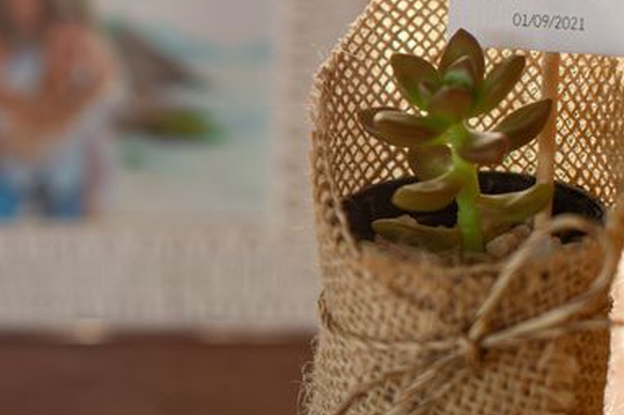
### Out of the photograph of couple seen at (49, 75) and the wooden skewer stick, which one is the farther away? Format: JSON
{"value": "photograph of couple"}

### Where along the depth axis is the jute twine bow seen at (465, 349), counting from the camera in cm? Format: JSON
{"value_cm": 35.9}

### How far is the spot at (178, 319) to the jute twine bow seen at (465, 349) in cm? Format: JSON
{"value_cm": 24.1}

### which of the spot at (75, 189) and the burlap wrapping seen at (432, 305) does the camera see from farther away
Format: JSON
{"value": "spot at (75, 189)"}

### Calculate the distance from the burlap wrapping seen at (432, 305) to the wooden skewer stick seen at (551, 124). (Unit: cm) Format: JSON
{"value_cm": 5.1}

### Depth estimate for the spot at (59, 253), please. (Unit: cm) Format: JSON
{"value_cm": 60.9}

### Kindly provide the distance between the photograph of couple seen at (49, 75) and the black plastic pot seen at (447, 217). (Unit: cm) Format: JSON
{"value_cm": 26.1}

